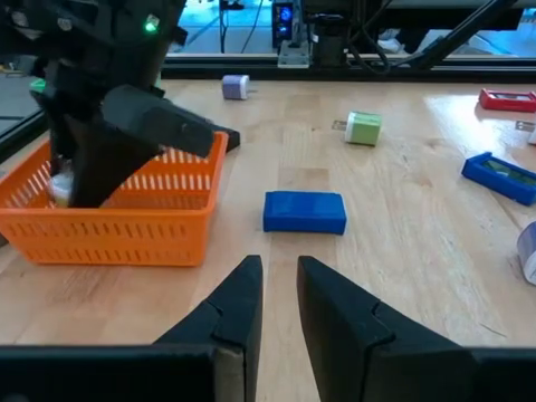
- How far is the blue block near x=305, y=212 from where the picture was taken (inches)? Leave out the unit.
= 10.8
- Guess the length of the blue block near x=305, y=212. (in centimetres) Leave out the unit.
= 6.1
